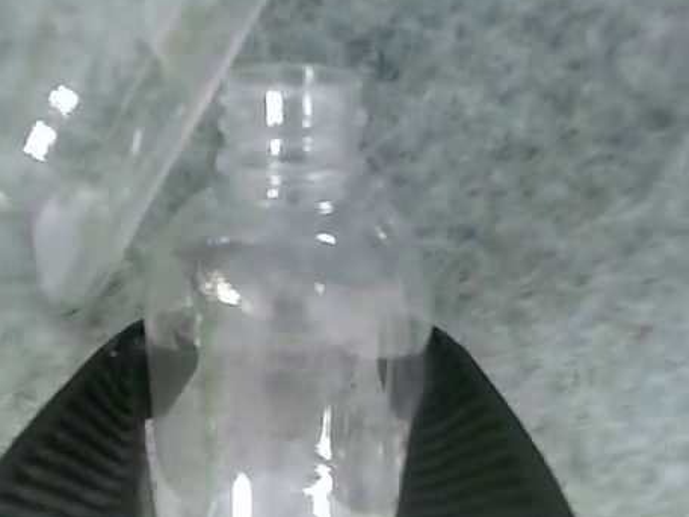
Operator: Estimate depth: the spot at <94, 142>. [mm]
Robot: 109mm.
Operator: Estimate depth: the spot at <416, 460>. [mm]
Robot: 97mm.
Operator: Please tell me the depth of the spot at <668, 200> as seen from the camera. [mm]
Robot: 119mm.
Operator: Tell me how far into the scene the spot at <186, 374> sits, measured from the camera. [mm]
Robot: 114mm.
